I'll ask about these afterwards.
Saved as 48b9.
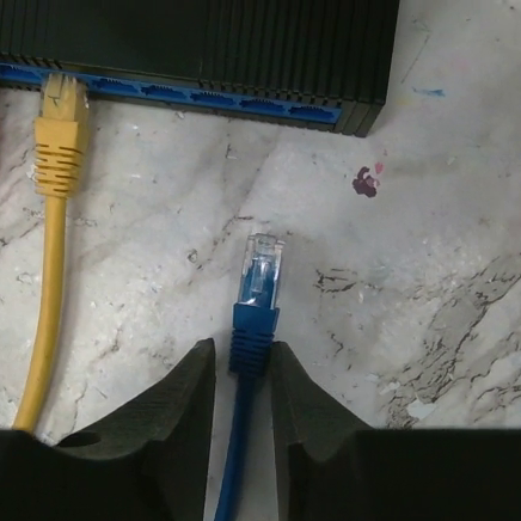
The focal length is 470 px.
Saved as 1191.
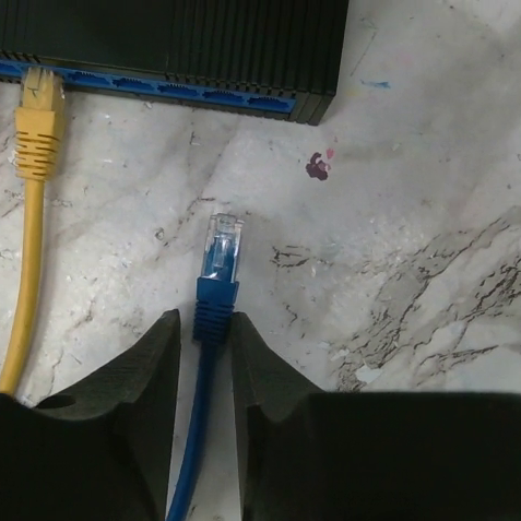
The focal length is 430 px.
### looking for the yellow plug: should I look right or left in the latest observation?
left

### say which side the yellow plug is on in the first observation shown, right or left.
left

